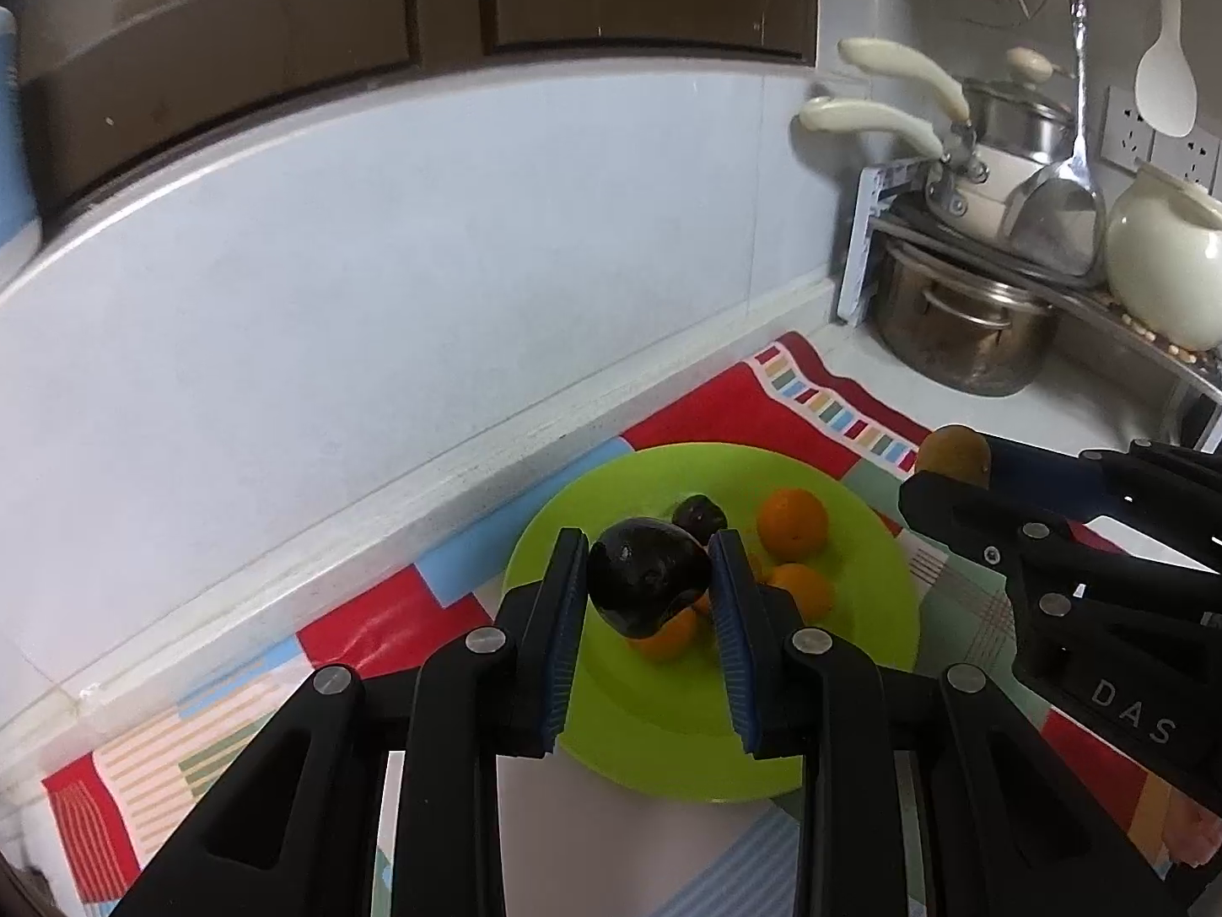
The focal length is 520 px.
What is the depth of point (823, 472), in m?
0.34
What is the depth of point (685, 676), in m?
0.23
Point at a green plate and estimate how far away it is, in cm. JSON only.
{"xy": [646, 725], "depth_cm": 20.6}
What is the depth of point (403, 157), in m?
0.18
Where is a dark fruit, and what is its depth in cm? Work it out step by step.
Position in the image: (646, 569)
Endpoints: (596, 608), (689, 534)
Span in the image = sqrt((689 - 596)^2 + (608 - 534)^2) = 119 px
Physical span: about 2.7 cm
Distance from the camera = focal length * physical span / span in the image = 520 * 2.7 / 119 = 11.8 cm
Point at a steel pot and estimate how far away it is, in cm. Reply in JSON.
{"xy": [979, 337], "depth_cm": 37.4}
